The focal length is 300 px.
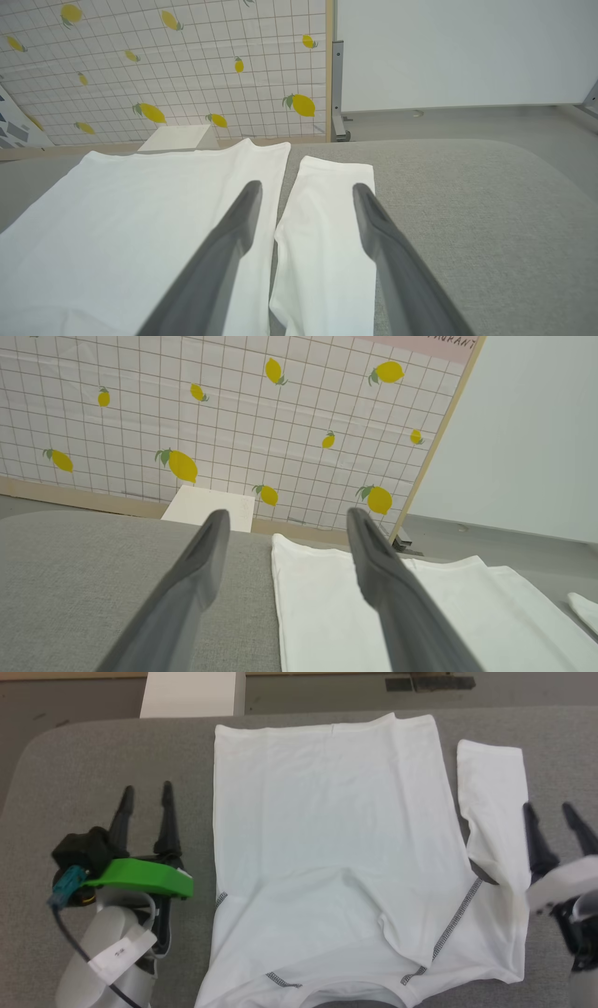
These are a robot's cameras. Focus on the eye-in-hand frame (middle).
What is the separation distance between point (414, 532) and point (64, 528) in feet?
3.86

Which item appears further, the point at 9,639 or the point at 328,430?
the point at 328,430

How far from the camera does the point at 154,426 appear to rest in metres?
0.77

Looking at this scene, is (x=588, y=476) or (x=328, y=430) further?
(x=588, y=476)

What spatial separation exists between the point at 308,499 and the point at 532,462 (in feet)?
2.78

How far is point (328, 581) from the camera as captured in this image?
1.099 ft

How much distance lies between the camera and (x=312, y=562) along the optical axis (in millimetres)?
358

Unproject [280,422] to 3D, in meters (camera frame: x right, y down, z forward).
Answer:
(-0.052, -0.222, 0.796)

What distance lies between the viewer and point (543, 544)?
136.7 centimetres

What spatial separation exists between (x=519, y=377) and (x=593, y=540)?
0.90 metres

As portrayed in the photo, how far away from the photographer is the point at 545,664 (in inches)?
11.77

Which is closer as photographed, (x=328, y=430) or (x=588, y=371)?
(x=328, y=430)

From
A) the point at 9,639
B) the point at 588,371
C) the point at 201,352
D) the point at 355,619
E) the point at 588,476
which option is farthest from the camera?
the point at 588,476

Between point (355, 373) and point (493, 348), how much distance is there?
48.4 cm

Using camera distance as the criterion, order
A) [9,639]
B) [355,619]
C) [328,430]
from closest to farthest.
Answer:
1. [9,639]
2. [355,619]
3. [328,430]

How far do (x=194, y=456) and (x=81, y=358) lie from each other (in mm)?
358

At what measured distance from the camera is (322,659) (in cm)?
24.7

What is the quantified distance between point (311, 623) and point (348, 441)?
25.33 inches

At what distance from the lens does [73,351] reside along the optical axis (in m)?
0.66

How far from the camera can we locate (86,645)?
0.21 meters

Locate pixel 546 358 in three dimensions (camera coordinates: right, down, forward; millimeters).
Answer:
(760, -447, 930)

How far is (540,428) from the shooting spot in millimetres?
1049

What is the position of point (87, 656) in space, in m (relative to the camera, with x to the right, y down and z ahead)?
(-0.156, 0.113, 0.206)
